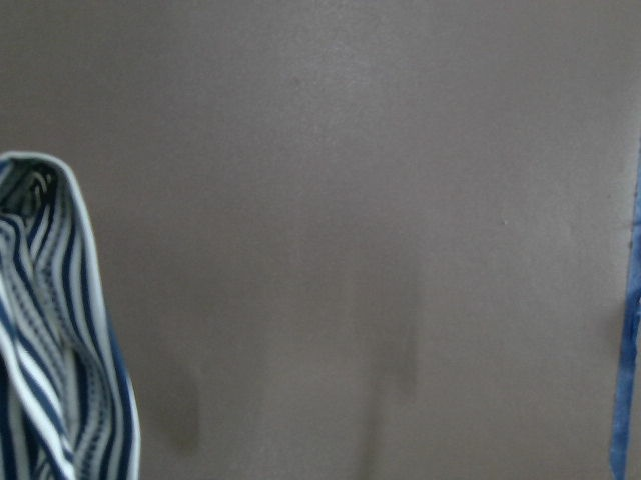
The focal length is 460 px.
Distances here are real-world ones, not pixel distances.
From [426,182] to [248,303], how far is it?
0.291ft

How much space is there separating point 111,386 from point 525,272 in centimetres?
17.0

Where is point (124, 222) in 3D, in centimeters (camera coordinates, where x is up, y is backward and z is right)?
(0.6, -16.2, -6.9)

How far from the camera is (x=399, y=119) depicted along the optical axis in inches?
7.59

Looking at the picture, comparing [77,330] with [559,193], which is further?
[559,193]

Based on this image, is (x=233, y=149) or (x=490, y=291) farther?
(x=490, y=291)

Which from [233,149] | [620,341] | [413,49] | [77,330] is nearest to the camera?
[77,330]

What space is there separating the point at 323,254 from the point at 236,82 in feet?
0.240

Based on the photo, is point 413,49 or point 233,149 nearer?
point 233,149

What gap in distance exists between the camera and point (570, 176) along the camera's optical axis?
215 mm

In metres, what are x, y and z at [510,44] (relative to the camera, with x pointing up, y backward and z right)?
(0.088, -0.209, 0.085)

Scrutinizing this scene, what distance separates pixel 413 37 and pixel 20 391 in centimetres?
19.1

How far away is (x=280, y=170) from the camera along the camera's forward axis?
0.178m

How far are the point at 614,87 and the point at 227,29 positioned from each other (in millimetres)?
185

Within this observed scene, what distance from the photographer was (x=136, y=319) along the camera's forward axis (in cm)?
16.2

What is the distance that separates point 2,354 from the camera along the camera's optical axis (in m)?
0.133

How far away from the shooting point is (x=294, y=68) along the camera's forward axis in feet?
0.594

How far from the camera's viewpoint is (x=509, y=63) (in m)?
0.208

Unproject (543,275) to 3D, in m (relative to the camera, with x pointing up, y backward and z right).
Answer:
(-0.017, -0.209, 0.100)

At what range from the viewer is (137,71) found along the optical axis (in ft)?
0.542

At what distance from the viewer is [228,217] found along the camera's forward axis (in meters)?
0.172

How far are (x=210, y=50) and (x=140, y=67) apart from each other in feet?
0.085

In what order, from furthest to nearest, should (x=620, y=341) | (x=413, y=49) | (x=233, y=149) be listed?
(x=620, y=341) > (x=413, y=49) > (x=233, y=149)
